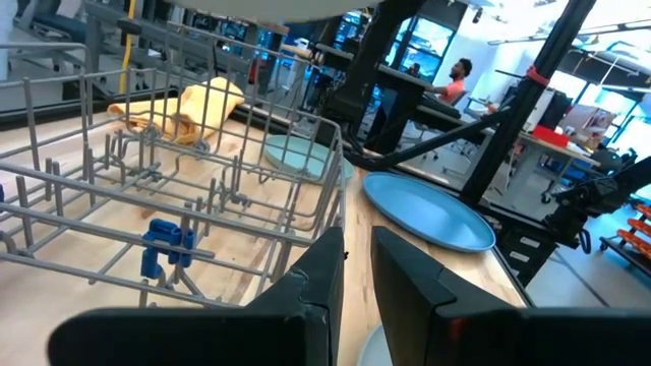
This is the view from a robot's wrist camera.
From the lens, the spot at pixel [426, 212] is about 0.651 meters away.
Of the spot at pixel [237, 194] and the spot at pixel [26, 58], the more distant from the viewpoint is the spot at pixel [26, 58].
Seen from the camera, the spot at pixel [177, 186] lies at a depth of 0.435 meters.
